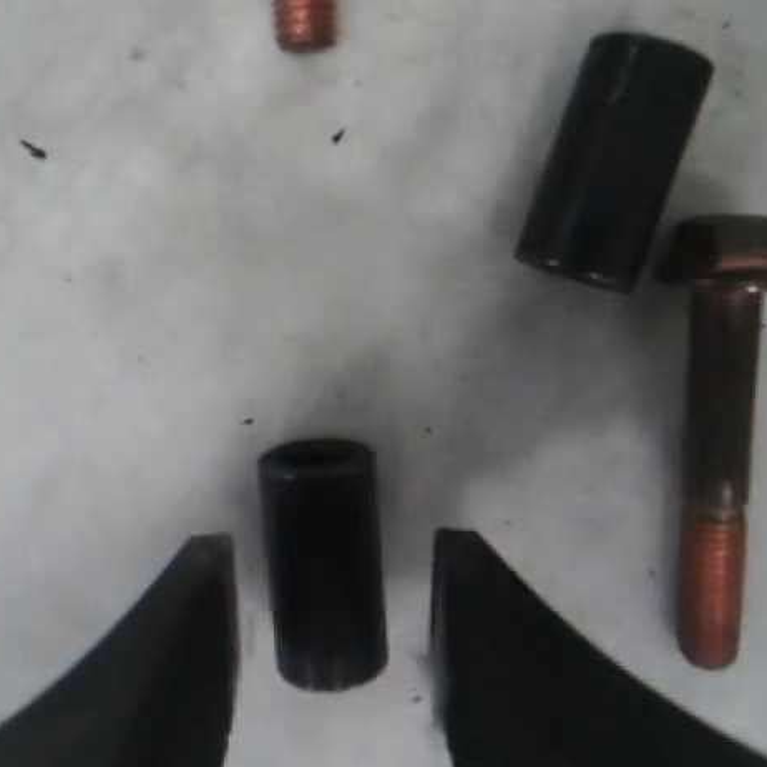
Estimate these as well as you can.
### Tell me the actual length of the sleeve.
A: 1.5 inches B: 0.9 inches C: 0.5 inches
A: 1.5 inches

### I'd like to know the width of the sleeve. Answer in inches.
0.7 inches

